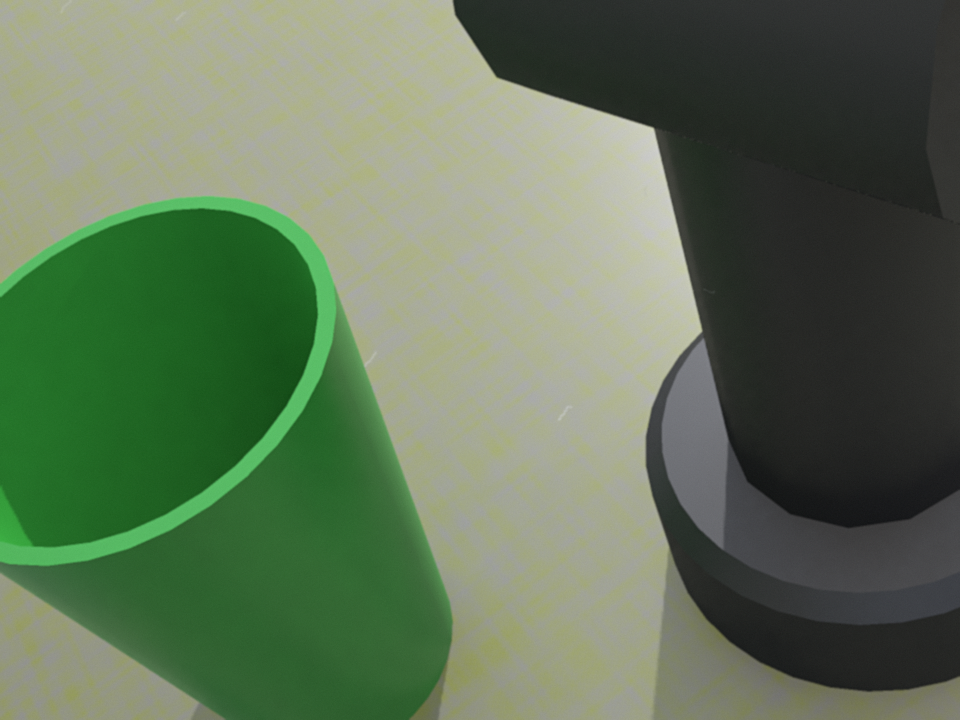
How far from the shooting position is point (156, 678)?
0.979 ft

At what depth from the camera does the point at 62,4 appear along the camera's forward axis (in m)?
0.499

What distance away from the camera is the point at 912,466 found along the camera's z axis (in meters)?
0.221

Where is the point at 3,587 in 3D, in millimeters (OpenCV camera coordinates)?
(-118, 56, 328)

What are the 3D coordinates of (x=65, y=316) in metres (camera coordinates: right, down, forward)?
(-0.077, -0.008, 0.245)

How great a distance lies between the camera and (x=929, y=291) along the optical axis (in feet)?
0.625

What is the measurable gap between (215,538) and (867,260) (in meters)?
0.102

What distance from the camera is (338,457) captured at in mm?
213

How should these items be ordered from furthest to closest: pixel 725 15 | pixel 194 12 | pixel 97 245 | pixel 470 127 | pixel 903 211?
pixel 194 12 > pixel 470 127 > pixel 97 245 > pixel 903 211 > pixel 725 15

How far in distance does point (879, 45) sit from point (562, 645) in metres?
0.170

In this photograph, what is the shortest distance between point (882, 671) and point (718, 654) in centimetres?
3.5

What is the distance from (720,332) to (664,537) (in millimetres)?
85

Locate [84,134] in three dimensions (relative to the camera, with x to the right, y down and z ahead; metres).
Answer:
(-0.132, -0.075, 0.441)

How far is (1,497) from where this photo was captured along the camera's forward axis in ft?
0.760

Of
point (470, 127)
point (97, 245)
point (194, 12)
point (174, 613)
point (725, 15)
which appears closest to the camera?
point (725, 15)

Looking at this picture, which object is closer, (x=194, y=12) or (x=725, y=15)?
(x=725, y=15)

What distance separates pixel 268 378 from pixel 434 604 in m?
0.057

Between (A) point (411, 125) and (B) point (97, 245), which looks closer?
(B) point (97, 245)

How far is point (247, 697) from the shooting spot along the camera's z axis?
242 mm

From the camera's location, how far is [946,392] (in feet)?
0.690

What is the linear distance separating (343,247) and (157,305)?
0.402ft

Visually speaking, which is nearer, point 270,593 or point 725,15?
point 725,15

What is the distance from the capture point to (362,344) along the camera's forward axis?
345mm
